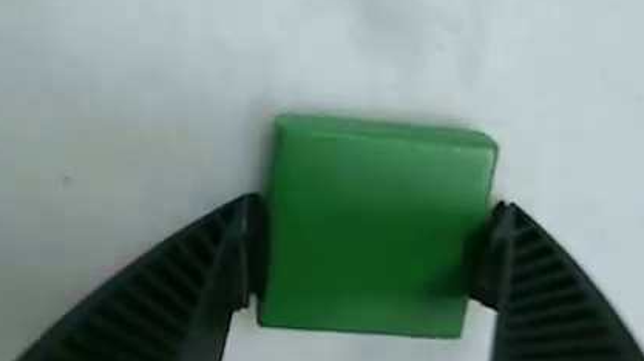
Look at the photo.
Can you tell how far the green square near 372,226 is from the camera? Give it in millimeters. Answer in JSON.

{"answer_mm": 108}

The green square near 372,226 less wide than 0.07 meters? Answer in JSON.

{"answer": true}

